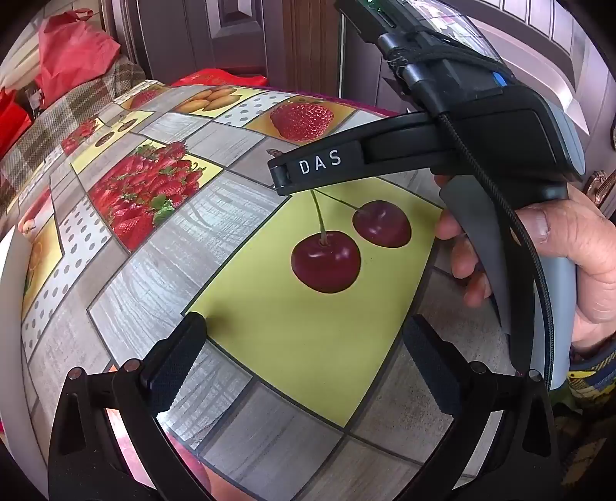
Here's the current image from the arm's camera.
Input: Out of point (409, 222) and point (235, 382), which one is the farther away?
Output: Point (409, 222), I'd say.
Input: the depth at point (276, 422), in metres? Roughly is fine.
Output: Somewhere near 0.09m.
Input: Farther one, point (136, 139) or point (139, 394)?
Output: That would be point (136, 139).
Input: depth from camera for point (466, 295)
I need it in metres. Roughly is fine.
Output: Around 0.10m.
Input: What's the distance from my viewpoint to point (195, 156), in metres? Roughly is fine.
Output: Around 0.20m.
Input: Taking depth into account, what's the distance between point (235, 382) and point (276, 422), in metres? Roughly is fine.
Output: ~0.03m
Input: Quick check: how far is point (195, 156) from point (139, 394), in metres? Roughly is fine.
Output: That's roughly 0.21m.
